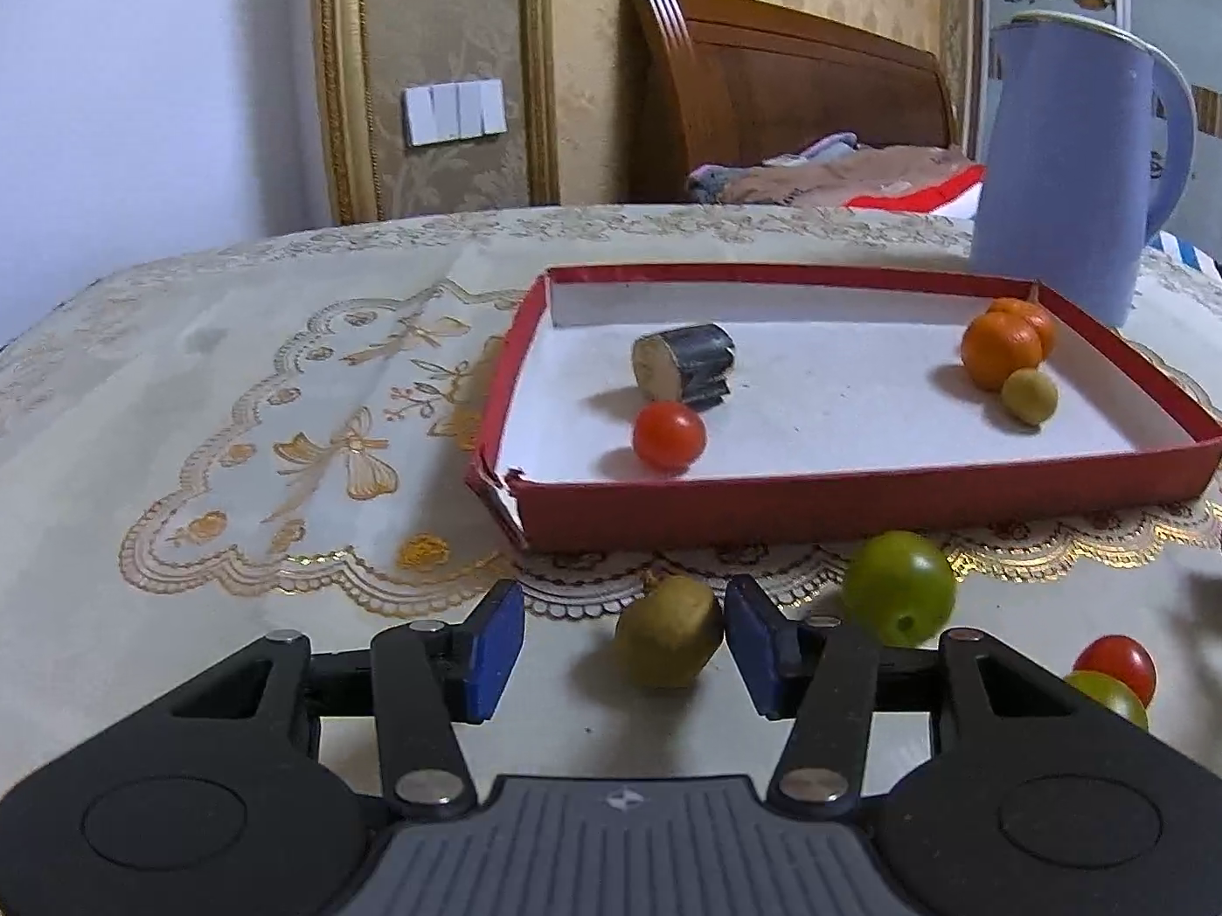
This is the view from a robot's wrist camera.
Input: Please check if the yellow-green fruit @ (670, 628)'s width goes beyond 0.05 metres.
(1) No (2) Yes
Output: (1)
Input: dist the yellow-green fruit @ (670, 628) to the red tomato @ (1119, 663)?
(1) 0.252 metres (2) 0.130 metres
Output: (2)
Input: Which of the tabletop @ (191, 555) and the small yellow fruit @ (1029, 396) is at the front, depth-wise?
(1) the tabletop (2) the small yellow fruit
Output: (1)
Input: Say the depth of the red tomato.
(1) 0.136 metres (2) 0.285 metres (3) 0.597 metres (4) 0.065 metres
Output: (1)
